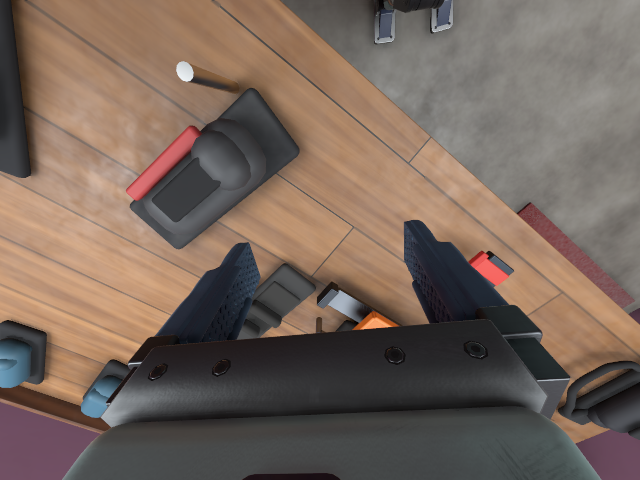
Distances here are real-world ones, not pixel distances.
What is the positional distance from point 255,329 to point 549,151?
1381mm

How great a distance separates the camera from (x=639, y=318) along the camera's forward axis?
4.595 feet

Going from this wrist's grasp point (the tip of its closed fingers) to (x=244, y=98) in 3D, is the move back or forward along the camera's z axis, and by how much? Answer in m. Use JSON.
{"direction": "forward", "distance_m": 0.182}

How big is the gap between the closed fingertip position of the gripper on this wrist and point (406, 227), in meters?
0.050

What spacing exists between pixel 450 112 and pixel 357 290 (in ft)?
2.994

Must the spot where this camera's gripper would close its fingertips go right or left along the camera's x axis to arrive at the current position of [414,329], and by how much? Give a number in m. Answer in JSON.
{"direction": "right", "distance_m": 0.020}

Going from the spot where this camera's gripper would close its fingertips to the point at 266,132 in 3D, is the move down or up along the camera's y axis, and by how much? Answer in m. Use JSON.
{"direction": "up", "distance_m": 0.165}

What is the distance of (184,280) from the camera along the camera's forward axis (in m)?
0.510

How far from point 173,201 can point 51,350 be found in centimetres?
67.5

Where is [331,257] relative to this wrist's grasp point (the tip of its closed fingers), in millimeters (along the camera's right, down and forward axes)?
(18, 28, 323)

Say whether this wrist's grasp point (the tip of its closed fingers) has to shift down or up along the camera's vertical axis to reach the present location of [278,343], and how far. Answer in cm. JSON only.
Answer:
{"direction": "down", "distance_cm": 2.1}

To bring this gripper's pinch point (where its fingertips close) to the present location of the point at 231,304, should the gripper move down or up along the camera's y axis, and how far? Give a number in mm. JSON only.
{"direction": "down", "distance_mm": 25}

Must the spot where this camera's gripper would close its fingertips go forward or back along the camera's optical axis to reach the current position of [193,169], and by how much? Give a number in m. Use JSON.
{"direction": "forward", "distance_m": 0.144}

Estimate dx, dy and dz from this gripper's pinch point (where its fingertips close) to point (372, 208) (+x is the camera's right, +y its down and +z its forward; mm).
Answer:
(89, -63, 275)

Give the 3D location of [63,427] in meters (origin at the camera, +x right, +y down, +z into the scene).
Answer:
(-1.131, 0.827, 1.062)

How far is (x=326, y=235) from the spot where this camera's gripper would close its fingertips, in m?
0.302

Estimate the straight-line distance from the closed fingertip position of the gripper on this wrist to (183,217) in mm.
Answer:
265

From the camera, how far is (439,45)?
891mm

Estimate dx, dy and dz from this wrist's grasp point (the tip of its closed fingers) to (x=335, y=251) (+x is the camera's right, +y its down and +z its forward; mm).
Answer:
(26, 15, 317)

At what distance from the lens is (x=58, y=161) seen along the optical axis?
40.3cm
